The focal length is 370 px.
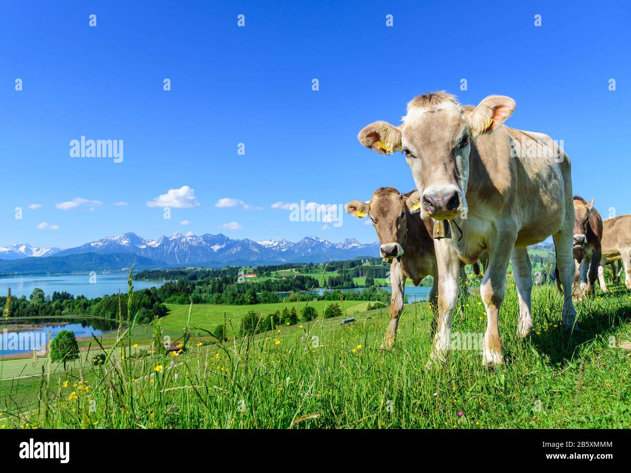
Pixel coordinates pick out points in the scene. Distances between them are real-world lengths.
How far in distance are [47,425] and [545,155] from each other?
6.87 m

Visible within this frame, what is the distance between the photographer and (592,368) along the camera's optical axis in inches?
145

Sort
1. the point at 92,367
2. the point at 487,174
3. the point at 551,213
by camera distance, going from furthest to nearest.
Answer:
the point at 551,213 → the point at 487,174 → the point at 92,367

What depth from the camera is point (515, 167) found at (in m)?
4.87

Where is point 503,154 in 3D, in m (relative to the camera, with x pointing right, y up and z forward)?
(2.36, 1.02, 4.68)

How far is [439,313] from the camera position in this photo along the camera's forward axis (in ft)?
14.9

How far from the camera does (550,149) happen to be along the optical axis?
6.48 m

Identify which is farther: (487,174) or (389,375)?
(487,174)

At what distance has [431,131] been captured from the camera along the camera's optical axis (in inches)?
150

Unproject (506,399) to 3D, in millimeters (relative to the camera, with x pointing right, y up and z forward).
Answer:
(1756, -1494, 3422)

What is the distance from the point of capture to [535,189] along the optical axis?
530cm

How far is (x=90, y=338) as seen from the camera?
311 centimetres

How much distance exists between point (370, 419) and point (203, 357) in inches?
82.8

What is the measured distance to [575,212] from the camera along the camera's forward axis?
11860 millimetres

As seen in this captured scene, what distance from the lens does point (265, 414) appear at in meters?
2.53

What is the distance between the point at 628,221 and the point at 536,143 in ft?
49.3

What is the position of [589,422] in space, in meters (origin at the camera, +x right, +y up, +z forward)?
(2.03, -1.38, 2.76)

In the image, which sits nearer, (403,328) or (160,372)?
(160,372)

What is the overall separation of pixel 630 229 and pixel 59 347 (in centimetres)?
2090

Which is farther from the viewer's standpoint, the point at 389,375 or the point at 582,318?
the point at 582,318

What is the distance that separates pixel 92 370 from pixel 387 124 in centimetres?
376

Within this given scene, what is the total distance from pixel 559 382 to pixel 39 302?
36.8 metres

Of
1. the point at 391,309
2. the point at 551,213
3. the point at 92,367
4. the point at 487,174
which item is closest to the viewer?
the point at 92,367
